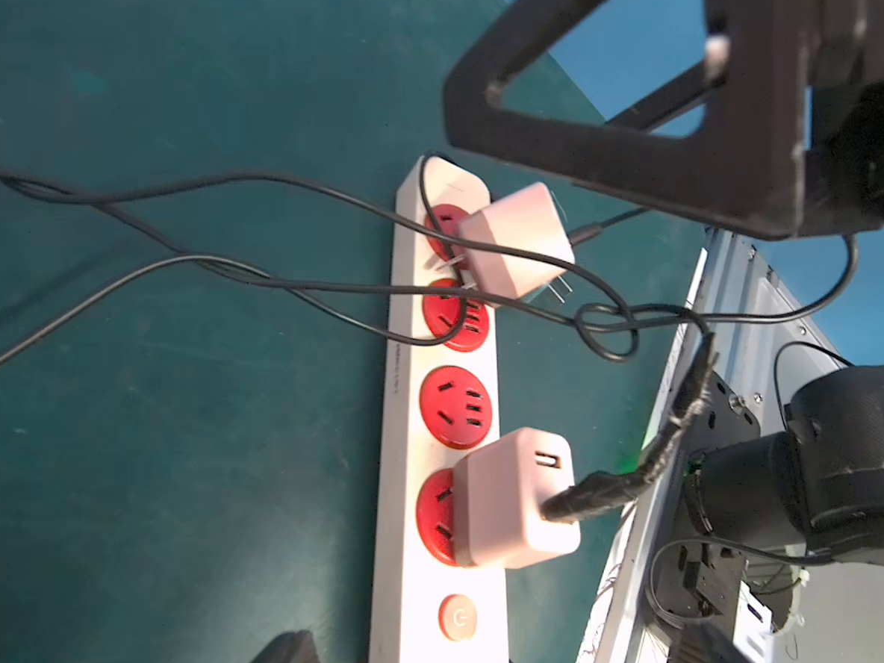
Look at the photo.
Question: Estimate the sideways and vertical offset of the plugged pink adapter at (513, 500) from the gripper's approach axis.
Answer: right 0.4 cm and down 3.3 cm

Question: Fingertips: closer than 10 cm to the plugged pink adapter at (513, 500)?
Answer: yes

